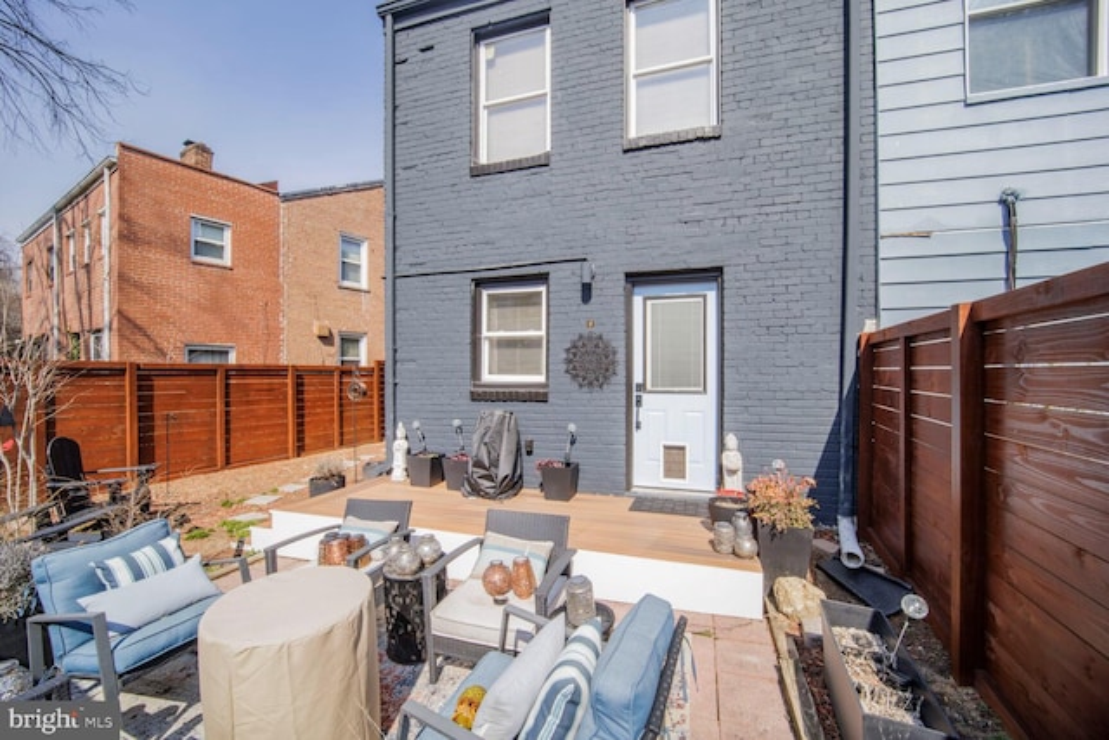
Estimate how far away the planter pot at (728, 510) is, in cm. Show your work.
Opposite edges: (708, 509), (747, 509)
Actual size: about 33.5 cm
Apparent size = 747 - 708 = 39 px
Focal length: about 480 px
Depth = focal length * actual size / apparent size = 480 * 33.5 / 39 = 412.3 cm
